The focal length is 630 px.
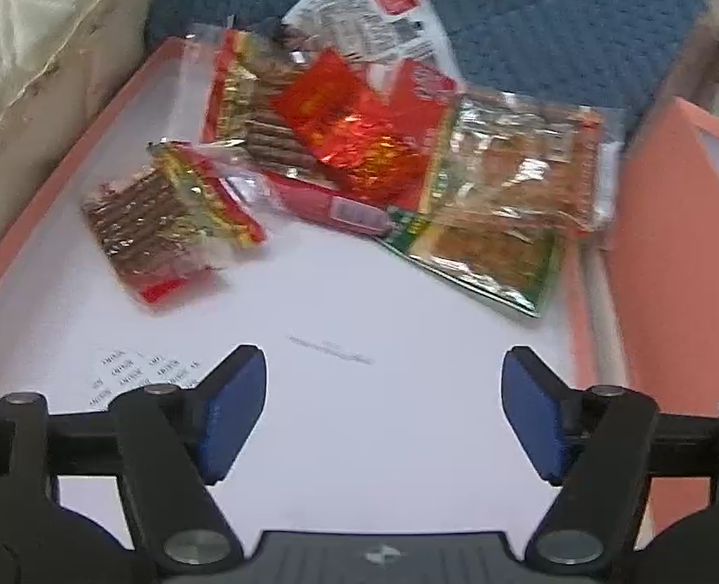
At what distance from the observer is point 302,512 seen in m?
0.266

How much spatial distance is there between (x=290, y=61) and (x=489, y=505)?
277 mm

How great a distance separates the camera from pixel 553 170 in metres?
0.414

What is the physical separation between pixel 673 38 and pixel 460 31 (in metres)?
0.149

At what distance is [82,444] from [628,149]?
0.430 metres

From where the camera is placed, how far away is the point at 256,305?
1.077 ft

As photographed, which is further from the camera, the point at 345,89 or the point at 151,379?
the point at 345,89

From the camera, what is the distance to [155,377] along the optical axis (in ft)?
0.927

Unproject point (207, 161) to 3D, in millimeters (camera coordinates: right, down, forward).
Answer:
(-87, -73, 354)

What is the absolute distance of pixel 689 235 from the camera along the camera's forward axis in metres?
0.351

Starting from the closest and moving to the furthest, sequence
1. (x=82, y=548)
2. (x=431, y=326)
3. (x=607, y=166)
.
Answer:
(x=82, y=548) < (x=431, y=326) < (x=607, y=166)

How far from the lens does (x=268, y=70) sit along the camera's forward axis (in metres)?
0.370

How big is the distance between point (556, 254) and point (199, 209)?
225 millimetres

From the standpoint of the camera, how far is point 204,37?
36.4 cm

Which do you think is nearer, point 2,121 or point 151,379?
point 2,121

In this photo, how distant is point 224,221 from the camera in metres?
0.340

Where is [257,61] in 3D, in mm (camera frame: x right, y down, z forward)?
(-63, -138, 368)

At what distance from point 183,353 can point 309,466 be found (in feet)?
0.257

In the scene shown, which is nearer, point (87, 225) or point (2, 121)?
point (2, 121)

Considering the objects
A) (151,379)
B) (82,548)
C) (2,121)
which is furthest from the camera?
(151,379)

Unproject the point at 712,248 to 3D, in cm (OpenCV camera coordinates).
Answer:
(19.9, -2.1, 32.4)

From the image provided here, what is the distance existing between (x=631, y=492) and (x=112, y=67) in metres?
0.361

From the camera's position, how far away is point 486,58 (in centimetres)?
41.8
